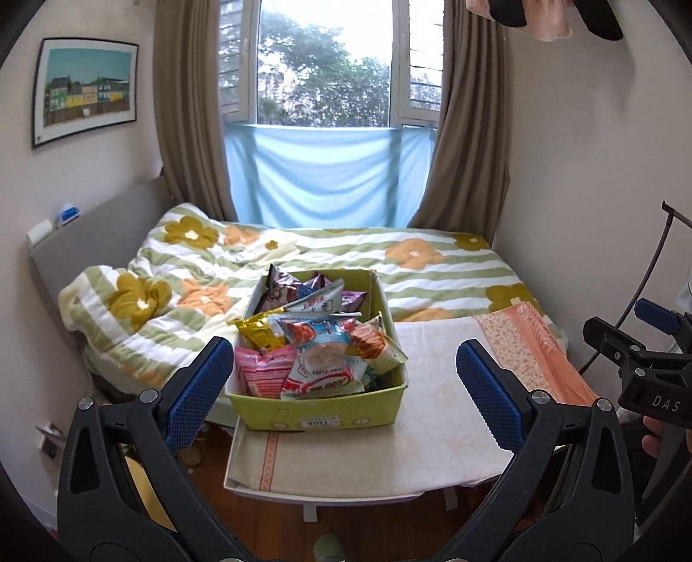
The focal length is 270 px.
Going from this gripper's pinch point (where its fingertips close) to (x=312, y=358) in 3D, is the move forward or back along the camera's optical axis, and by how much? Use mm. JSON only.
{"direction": "forward", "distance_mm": 189}

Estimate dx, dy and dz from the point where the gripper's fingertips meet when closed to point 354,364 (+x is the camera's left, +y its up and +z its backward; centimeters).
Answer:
(-1.2, -11.5, -25.8)

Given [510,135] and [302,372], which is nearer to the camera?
[302,372]

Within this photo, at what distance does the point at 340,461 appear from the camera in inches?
13.11

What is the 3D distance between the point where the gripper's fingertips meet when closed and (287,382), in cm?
24.8

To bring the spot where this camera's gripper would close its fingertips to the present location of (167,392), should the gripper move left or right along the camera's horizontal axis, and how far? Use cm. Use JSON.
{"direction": "left", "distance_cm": 6.1}

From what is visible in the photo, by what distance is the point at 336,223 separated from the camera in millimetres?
1810

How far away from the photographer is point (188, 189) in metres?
1.439

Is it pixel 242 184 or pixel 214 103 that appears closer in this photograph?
pixel 214 103

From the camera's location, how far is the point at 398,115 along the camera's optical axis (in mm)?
1488

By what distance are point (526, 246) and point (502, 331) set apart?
921 millimetres

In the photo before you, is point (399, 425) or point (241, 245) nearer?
point (399, 425)

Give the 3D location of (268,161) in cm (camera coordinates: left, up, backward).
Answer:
(50.4, 68.2, -159.2)

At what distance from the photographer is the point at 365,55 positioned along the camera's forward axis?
1.308 metres

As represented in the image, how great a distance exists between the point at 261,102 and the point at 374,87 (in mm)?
730

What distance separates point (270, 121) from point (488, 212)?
1.530 meters

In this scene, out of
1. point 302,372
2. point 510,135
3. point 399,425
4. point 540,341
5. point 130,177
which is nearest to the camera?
point 302,372

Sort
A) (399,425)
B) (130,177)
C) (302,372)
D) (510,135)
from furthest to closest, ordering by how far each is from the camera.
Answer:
(510,135)
(130,177)
(399,425)
(302,372)

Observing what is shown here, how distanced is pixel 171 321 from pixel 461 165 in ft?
5.591

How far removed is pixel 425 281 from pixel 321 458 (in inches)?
34.83

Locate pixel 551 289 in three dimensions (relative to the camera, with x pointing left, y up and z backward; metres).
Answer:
(-0.982, -0.114, -0.994)

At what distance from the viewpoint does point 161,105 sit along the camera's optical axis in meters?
1.131

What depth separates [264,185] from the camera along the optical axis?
65.80 inches

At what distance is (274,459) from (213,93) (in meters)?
1.700

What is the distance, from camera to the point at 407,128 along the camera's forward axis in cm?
151.5

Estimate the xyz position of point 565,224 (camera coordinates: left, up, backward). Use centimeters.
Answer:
(-100.0, 19.1, -90.0)

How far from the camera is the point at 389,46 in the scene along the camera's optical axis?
1270 mm
